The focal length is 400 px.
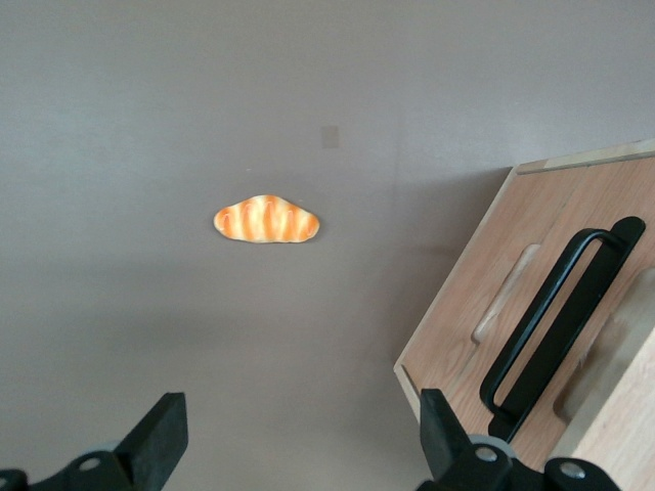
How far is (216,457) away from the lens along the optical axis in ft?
1.900

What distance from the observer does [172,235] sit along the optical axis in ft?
1.750

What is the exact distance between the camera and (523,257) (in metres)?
0.411

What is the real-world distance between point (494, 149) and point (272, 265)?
34.2cm

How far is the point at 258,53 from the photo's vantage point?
1.670ft

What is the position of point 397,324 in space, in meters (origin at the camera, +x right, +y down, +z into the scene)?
(0.096, 0.105, 0.566)

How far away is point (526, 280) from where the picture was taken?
1.266 ft

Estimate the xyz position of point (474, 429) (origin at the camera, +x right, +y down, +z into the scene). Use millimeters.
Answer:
(128, 158, 351)

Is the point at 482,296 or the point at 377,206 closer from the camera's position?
the point at 482,296

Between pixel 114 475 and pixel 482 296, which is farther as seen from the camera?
pixel 482 296

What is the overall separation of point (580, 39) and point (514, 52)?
0.091 metres

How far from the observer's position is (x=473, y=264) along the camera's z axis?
1.676 ft

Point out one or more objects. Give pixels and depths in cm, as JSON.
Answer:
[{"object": "drawer", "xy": [532, 307], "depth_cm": 30.8}, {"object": "slim black bar handle", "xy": [560, 319], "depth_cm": 31.7}]

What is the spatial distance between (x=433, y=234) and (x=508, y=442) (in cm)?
29.9

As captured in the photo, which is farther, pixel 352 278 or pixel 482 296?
pixel 352 278

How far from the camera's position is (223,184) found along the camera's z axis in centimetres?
52.8

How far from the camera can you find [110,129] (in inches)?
20.16

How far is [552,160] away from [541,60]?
165 mm
